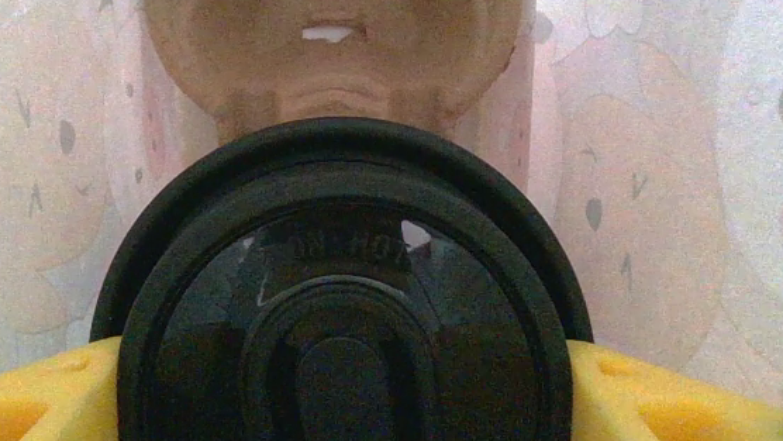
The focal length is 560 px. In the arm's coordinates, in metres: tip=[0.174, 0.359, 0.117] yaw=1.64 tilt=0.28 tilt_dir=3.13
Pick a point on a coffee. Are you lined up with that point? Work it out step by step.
Coffee: pixel (342, 337)
Spot straight below the gripper: (341, 369)
Gap right in the picture ≈ 0.000 m
Gap up in the picture ≈ 0.013 m
Picture right, in the arm's axes = (cos(yaw), sin(yaw)) = (cos(1.64), sin(1.64)) = (-0.069, 0.998)
Picture up, in the arm's axes = (-sin(yaw), cos(yaw)) = (-0.998, -0.069)
Move = gap right × picture right + gap up × picture up = 0.000 × (-0.069, 0.998) + 0.013 × (-0.998, -0.069) = (-0.013, -0.001) m
Goal = tip + move = (0.174, 0.359) + (-0.013, -0.001) = (0.161, 0.358) m
Length of the move = √((-0.013)² + (-0.001)²) = 0.013 m
Lined up (within 0.02 m)? 0.013 < 0.02, so yes
